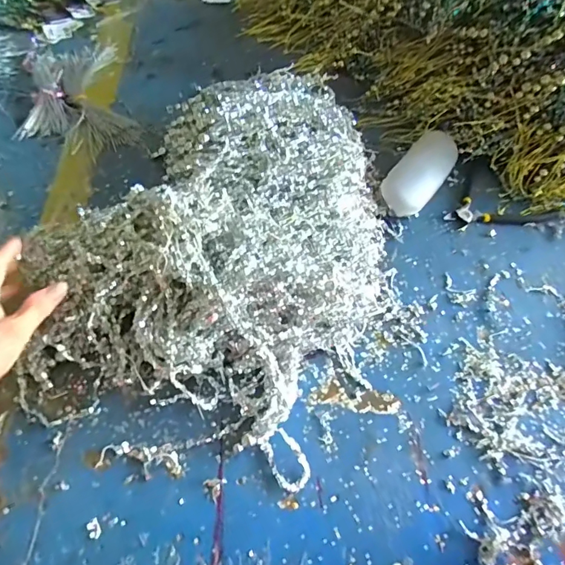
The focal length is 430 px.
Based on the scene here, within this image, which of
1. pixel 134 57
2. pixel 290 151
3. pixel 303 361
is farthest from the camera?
pixel 134 57

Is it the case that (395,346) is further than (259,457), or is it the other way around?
(395,346)

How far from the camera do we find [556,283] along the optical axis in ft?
1.651

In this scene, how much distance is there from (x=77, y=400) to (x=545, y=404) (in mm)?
445

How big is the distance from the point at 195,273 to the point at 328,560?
25.7 cm

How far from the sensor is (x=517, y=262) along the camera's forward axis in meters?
0.518

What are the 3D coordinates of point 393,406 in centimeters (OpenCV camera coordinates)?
(10.6, 11.9, 41.5)

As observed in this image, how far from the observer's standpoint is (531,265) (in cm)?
51.7

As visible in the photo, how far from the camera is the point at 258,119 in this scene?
50.4 cm

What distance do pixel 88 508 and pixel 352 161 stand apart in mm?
434

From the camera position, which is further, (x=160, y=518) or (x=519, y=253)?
(x=519, y=253)

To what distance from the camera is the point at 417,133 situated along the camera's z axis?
622 mm

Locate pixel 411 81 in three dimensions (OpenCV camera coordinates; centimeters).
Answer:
(19.8, -30.9, 66.8)

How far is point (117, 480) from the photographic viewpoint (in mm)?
364

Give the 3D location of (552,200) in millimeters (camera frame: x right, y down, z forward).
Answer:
(352, -107, 566)

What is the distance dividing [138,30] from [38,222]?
45.1 centimetres

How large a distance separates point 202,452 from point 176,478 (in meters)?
0.029

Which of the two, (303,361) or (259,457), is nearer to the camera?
(259,457)

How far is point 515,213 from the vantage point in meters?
0.553

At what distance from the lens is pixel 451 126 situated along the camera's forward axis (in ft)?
2.017

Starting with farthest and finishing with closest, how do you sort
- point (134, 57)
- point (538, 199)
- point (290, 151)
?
point (134, 57)
point (538, 199)
point (290, 151)

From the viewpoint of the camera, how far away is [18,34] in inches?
29.44

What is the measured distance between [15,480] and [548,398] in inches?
19.22
